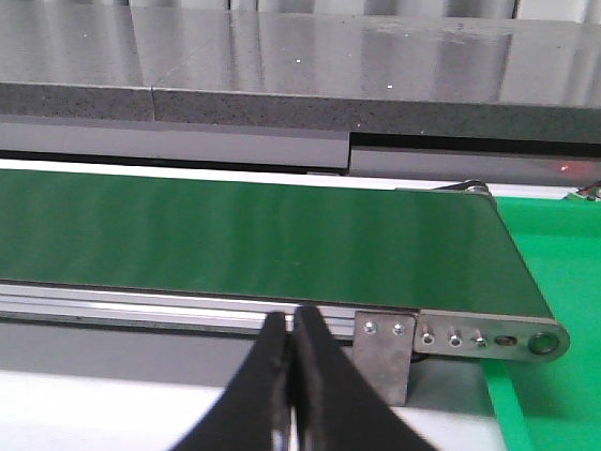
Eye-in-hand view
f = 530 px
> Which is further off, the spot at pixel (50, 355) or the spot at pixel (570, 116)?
the spot at pixel (570, 116)
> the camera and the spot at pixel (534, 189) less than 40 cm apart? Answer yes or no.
no
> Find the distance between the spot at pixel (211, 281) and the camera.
31.5 cm
